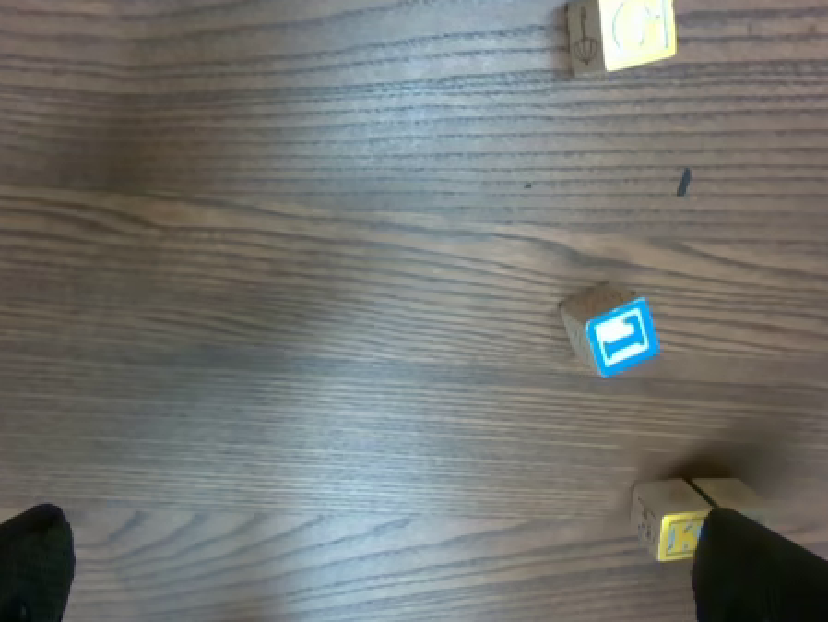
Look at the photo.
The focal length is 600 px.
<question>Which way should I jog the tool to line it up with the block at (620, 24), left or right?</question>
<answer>right</answer>
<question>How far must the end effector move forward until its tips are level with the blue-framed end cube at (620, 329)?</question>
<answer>176 millimeters</answer>
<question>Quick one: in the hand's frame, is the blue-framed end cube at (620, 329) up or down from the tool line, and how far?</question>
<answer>down: 49 millimeters</answer>
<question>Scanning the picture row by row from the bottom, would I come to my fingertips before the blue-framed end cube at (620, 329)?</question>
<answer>yes</answer>
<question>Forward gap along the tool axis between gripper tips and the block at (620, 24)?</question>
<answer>190 millimeters</answer>
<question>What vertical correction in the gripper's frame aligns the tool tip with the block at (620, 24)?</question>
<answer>up: 76 millimeters</answer>
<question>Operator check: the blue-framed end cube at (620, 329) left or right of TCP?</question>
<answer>right</answer>
